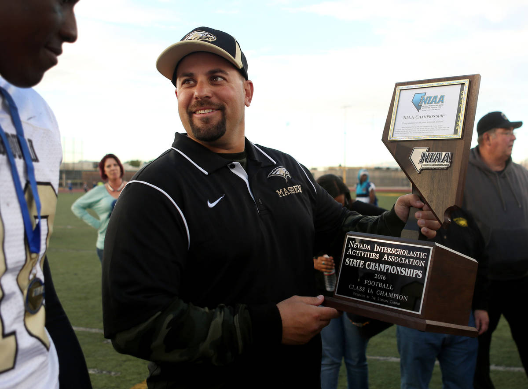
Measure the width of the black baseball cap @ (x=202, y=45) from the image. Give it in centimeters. 17 centimetres.
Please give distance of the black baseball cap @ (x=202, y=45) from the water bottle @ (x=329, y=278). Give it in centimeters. 124 centimetres.
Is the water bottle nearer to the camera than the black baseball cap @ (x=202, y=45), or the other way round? The black baseball cap.
